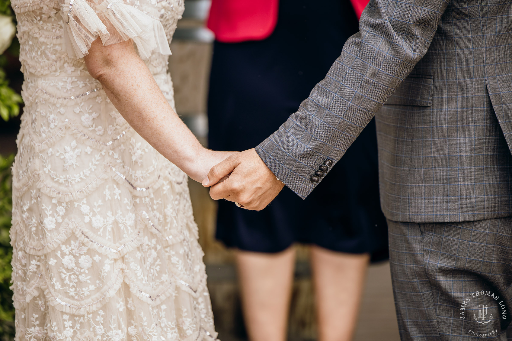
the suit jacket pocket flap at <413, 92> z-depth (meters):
1.083
